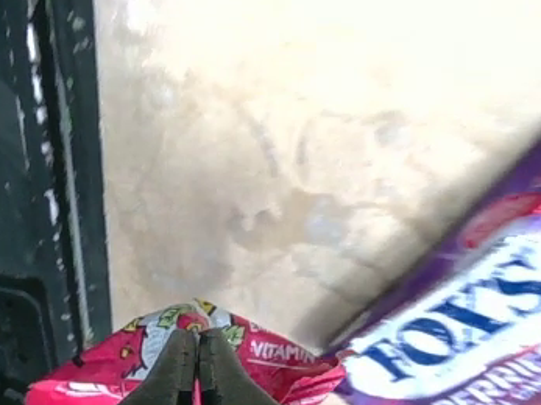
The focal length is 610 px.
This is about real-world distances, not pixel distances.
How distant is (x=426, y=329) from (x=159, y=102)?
0.124m

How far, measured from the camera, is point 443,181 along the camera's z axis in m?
0.222

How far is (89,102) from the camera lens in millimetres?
222

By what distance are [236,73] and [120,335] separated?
0.094 metres

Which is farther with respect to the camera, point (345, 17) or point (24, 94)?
point (24, 94)

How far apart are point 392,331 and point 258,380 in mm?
74

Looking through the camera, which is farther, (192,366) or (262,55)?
(262,55)

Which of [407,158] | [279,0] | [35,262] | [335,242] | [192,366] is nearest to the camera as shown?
[192,366]

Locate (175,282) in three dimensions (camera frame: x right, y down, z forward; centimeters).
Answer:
(-4.2, 3.6, 26.9)

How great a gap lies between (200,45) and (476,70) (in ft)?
0.281

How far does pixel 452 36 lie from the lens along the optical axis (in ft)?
0.634

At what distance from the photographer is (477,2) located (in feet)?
0.613

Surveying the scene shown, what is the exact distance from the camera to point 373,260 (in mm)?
246

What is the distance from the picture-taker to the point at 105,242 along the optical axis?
0.855 ft

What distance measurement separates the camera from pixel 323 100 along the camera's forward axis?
210mm

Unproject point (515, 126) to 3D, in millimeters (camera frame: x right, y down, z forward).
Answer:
(77, -23, 207)

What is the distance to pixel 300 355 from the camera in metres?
0.184

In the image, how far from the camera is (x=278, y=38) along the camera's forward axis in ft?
0.657

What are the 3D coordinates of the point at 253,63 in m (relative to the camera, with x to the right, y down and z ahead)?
(-0.006, -0.045, 0.206)

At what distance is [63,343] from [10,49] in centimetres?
15.4

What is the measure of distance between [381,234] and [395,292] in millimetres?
23

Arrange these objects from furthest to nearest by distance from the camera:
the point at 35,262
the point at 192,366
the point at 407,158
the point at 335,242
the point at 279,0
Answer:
1. the point at 35,262
2. the point at 335,242
3. the point at 407,158
4. the point at 279,0
5. the point at 192,366
